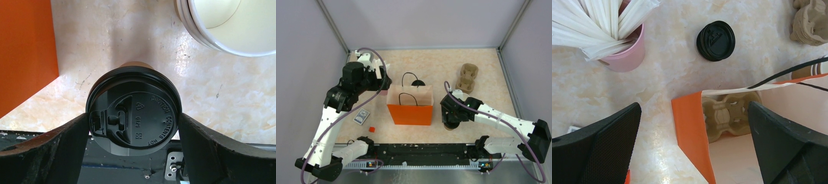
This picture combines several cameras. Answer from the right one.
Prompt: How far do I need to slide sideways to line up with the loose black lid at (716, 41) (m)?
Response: Right 0.053 metres

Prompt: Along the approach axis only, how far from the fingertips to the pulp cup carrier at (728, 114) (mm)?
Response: 153 millimetres

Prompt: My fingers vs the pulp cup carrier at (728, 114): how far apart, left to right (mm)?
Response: Right 84 millimetres

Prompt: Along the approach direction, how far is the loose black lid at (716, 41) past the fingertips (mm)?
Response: 289 millimetres

